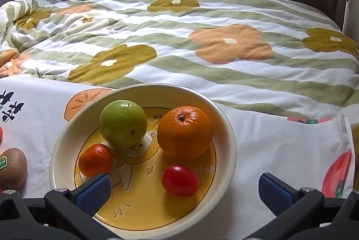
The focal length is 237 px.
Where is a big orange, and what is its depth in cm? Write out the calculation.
Pixel: (185, 132)
Endpoints: (161, 148), (210, 118)
Size in the image = √((210 − 161)² + (148 − 118)²) = 57 px
Actual size ≈ 5.9 cm
Depth = focal length × actual size ÷ size in the image = 237 × 5.9 ÷ 57 = 24.5 cm
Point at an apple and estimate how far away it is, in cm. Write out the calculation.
Pixel: (122, 124)
Endpoints: (112, 145), (134, 102)
Size in the image = √((134 − 112)² + (145 − 102)²) = 48 px
Actual size ≈ 5.3 cm
Depth = focal length × actual size ÷ size in the image = 237 × 5.3 ÷ 48 = 26.2 cm
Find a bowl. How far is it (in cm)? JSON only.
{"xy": [223, 127], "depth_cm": 24.7}
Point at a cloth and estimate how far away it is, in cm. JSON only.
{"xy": [33, 101], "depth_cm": 36.8}
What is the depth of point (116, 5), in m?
1.132
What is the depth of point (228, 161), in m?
0.220
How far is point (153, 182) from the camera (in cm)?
24.0
